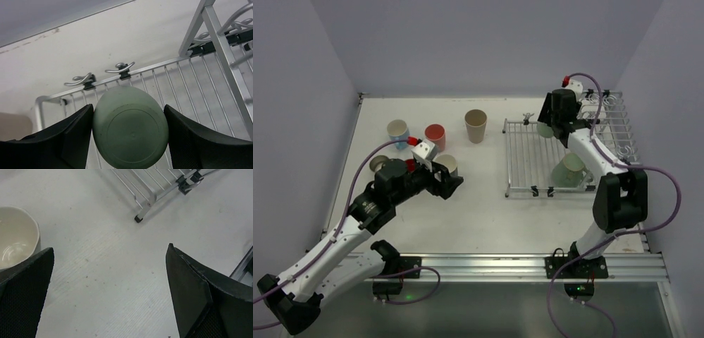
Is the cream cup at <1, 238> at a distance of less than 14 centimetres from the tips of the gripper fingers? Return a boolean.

False

